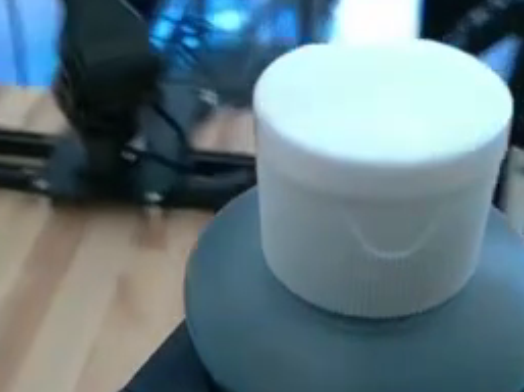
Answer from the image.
For a two-finger grasp, how wide is the white cap located at 382,113? A rough figure will do.

1 inch

